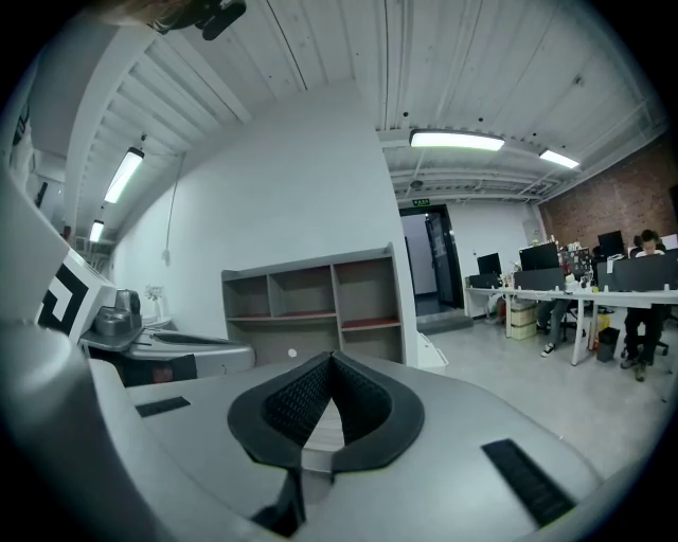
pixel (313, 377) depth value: 85 mm
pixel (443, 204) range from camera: 2999 mm
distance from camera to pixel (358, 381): 78 mm
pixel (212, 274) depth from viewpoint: 891 mm
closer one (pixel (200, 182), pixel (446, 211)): Pixel (200, 182)
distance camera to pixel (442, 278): 3312 mm
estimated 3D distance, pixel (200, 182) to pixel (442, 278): 4337 mm
